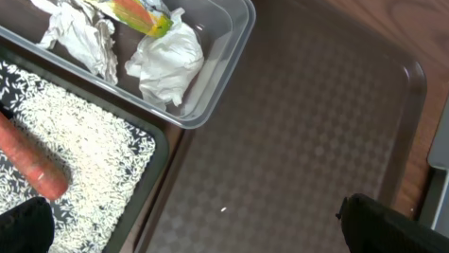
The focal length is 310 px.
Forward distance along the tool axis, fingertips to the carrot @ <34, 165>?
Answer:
The carrot @ <34, 165> is 165 mm ahead.
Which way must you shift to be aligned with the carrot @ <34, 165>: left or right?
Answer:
Left, I think.
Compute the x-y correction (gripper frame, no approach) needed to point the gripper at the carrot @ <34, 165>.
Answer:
Move 153 mm left and 109 mm down.
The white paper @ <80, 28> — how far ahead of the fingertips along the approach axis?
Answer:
Close to 227 mm.
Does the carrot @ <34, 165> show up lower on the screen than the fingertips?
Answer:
No.
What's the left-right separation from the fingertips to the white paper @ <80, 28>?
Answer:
From here, 111 mm left.
